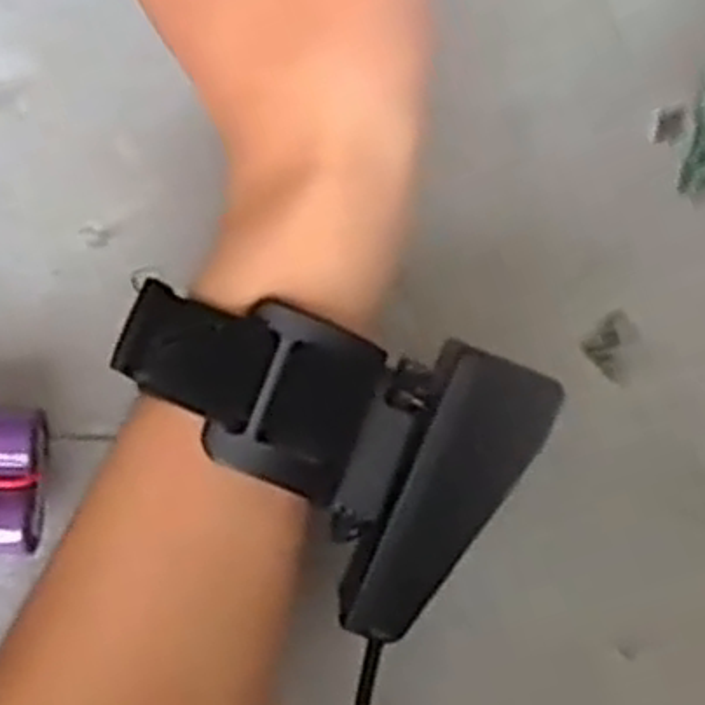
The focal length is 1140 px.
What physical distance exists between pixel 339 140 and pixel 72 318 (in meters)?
0.104

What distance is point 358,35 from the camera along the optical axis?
0.226 metres

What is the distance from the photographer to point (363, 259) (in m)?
0.237

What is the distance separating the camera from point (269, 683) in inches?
9.70

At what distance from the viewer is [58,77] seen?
306 mm

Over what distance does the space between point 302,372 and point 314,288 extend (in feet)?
0.057

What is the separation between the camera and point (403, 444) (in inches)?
10.12

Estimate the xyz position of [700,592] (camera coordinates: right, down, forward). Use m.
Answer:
(0.089, 0.062, 0.306)

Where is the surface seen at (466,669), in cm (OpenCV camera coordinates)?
(2.8, 8.1, 29.6)

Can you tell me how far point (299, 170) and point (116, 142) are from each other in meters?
0.095

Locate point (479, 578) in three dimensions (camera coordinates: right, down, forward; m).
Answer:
(0.032, 0.059, 0.301)

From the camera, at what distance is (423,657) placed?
0.295 meters

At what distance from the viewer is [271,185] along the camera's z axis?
0.233 metres

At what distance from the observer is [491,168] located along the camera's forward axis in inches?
12.52

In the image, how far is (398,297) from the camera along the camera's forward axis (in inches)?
12.15
